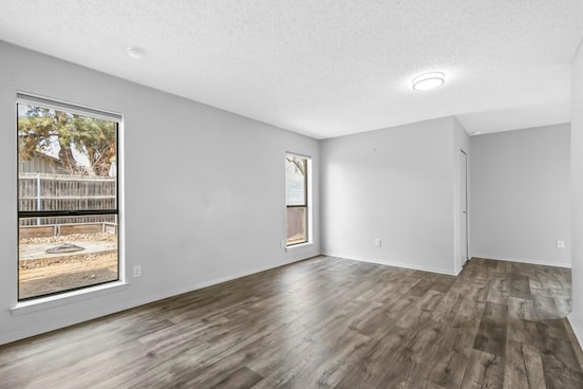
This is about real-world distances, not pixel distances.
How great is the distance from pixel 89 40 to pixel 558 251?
23.5 feet

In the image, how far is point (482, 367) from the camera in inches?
76.5

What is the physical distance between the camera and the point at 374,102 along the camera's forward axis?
12.2 feet

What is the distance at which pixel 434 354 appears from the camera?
2103 millimetres

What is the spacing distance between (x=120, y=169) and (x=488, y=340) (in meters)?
3.82

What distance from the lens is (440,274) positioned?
433 centimetres

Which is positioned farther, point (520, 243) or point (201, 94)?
point (520, 243)

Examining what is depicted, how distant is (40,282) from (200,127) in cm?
234

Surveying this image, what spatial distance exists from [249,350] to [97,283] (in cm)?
183

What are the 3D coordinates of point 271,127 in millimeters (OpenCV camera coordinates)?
(-343, -1147, 4810)

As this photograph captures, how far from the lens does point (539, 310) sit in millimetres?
2954

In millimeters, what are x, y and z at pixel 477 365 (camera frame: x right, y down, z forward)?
(1316, 1209, 1969)

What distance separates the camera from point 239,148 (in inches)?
165

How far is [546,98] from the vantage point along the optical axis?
3.66 meters

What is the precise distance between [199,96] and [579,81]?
373 centimetres

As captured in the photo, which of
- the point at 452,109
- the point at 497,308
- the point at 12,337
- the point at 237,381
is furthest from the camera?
the point at 452,109

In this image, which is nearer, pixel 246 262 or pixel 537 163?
pixel 246 262

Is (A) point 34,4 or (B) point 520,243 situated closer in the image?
(A) point 34,4

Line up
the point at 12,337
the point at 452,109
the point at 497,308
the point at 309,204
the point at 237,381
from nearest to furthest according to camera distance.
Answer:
the point at 237,381 < the point at 12,337 < the point at 497,308 < the point at 452,109 < the point at 309,204

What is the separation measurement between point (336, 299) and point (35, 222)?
3105 millimetres

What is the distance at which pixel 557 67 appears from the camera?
2796mm

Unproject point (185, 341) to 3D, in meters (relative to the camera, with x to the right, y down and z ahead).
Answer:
(-0.89, 1.23, 2.26)

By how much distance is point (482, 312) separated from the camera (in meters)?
2.90
